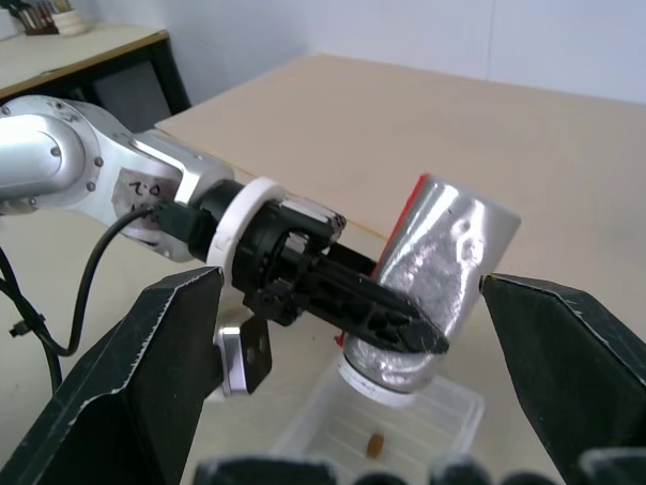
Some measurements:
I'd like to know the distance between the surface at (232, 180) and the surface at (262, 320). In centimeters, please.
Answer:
8.0
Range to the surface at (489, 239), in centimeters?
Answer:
19.0
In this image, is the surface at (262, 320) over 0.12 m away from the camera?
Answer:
yes
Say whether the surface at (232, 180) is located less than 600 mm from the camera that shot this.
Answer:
yes
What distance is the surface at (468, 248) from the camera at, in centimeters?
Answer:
19.2
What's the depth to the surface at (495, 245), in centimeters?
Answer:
19.2
